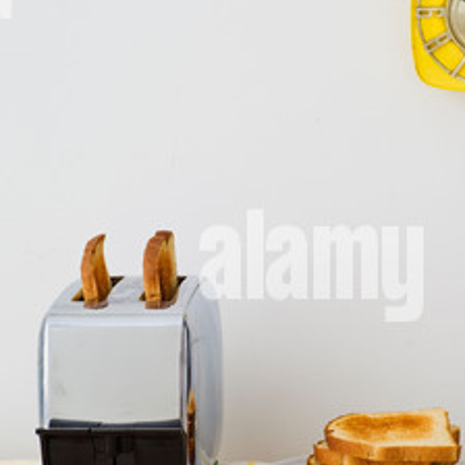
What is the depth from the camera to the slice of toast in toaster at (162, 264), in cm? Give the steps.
Edge pixels: (159, 230), (162, 307)
Physical size across the view ~ 9.2 cm
Apparent size = sqrt((162 - 159)**2 + (307 - 230)**2) = 77 px
Focal length ~ 1130 px
Distance from the camera = focal length * physical size / apparent size = 1130 * 9.2 / 77 = 135.0 cm
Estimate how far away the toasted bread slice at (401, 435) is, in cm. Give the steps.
Edge pixels: (324, 435), (459, 435)
Physical size across the view ~ 15.7 cm
Apparent size = 459 - 324 = 135 px
Distance from the camera = focal length * physical size / apparent size = 1130 * 15.7 / 135 = 131.4 cm
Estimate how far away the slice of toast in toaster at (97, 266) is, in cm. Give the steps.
Edge pixels: (92, 237), (97, 307)
Physical size across the view ~ 8.2 cm
Apparent size = sqrt((97 - 92)**2 + (307 - 237)**2) = 70 px
Distance from the camera = focal length * physical size / apparent size = 1130 * 8.2 / 70 = 132.4 cm
